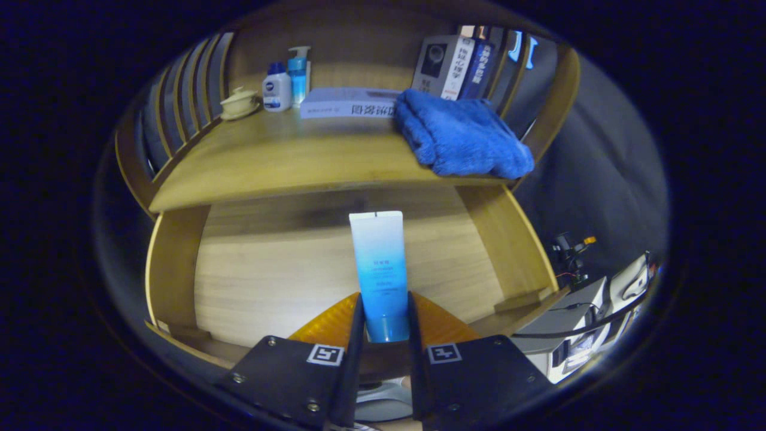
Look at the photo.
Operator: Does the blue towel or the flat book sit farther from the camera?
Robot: flat book
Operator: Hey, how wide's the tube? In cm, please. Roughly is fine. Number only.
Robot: 3
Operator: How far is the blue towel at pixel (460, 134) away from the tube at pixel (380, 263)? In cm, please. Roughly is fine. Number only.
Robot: 16
